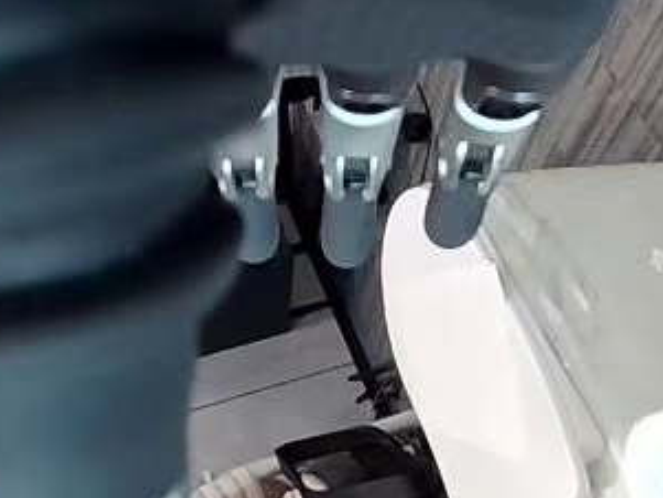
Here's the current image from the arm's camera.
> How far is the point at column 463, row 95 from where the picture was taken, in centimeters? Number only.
12.9
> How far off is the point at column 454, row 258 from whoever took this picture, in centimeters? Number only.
71.6
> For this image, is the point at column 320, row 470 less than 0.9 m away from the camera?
no
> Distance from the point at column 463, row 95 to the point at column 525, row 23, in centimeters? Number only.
5.3
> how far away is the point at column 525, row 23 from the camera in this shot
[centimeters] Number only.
7.6
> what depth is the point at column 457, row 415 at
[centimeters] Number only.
78.2
